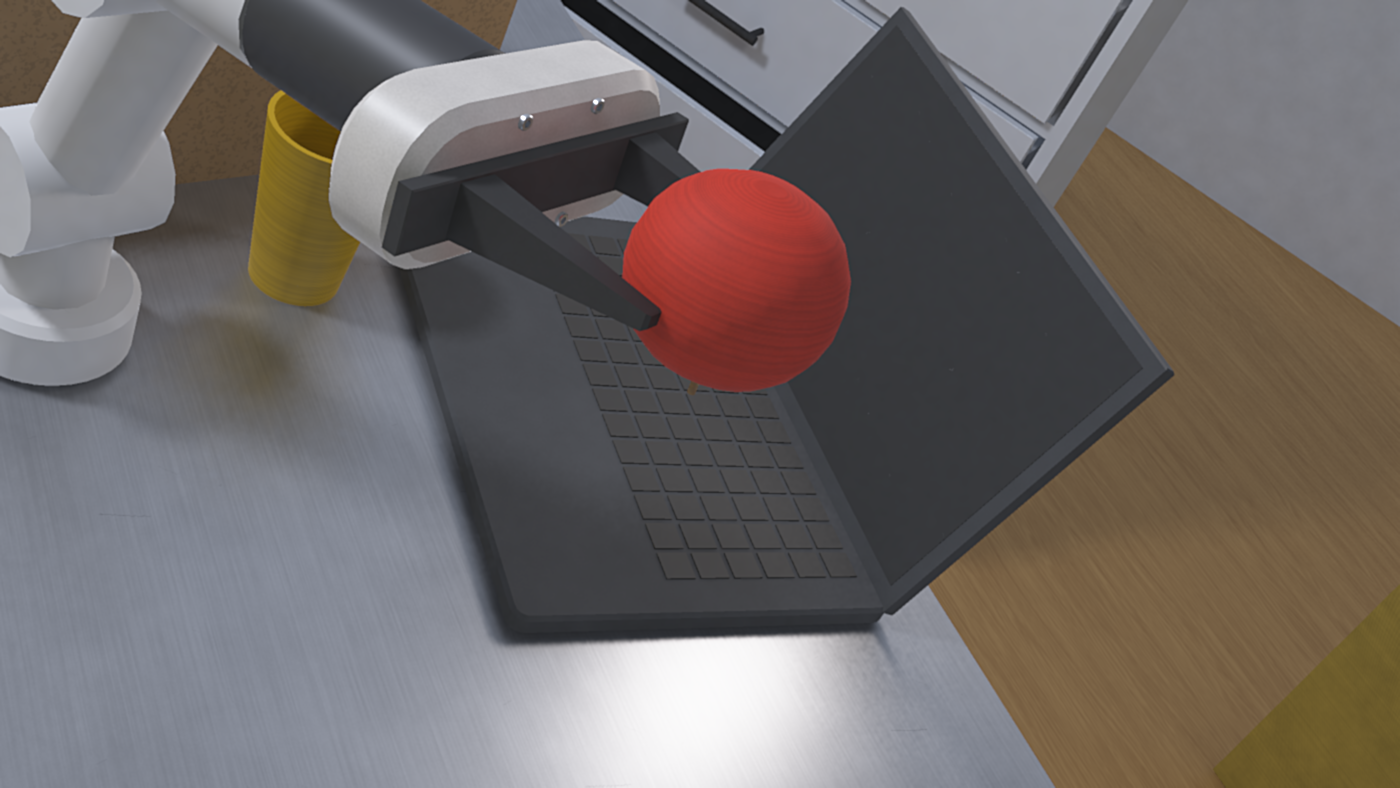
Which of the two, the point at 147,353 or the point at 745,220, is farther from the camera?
the point at 147,353

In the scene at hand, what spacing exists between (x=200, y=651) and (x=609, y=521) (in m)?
0.21

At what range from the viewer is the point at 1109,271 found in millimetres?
2922

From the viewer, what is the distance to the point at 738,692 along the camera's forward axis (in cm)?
73.4

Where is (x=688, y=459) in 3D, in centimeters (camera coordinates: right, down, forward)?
(-0.6, 3.4, 82.2)

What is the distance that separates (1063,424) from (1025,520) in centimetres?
153.5

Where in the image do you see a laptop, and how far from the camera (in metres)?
(822, 456), 0.858 metres

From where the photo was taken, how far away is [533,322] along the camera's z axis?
2.813ft

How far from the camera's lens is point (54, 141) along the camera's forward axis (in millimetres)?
630

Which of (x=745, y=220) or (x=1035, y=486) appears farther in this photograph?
(x=1035, y=486)

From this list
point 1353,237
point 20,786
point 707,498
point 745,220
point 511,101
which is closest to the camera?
point 745,220

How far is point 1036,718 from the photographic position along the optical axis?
195.6 cm

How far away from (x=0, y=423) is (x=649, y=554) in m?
0.30

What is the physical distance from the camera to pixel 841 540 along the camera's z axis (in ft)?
2.70

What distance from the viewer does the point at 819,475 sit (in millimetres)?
855

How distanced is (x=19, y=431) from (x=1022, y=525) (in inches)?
68.48

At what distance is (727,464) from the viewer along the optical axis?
0.83 meters

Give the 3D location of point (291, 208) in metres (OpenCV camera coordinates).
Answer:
(-0.200, -0.091, 0.766)
